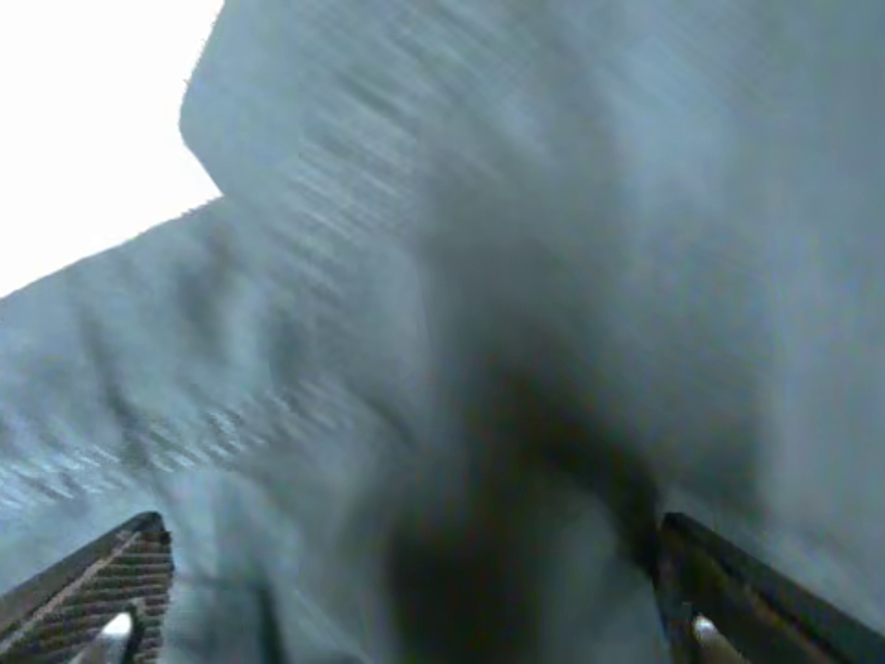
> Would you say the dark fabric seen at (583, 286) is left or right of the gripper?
right
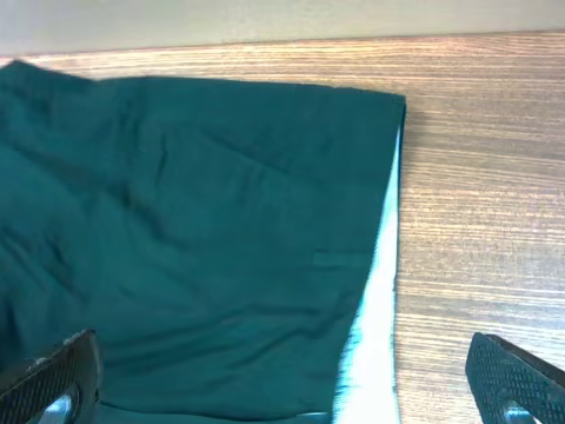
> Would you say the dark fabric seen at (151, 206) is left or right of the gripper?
left
